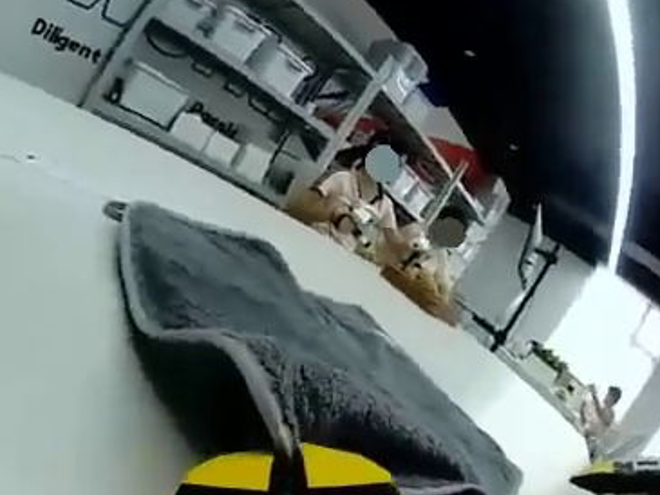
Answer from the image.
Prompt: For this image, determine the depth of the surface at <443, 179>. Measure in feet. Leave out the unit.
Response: 13.4

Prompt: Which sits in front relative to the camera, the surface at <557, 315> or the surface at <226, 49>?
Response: surface at <226, 49>

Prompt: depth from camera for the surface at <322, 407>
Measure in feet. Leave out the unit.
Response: 0.4

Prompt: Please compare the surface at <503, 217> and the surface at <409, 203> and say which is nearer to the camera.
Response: surface at <409, 203>

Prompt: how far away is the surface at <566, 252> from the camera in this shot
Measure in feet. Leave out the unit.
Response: 18.7

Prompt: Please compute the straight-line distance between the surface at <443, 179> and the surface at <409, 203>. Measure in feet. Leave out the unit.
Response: 2.5

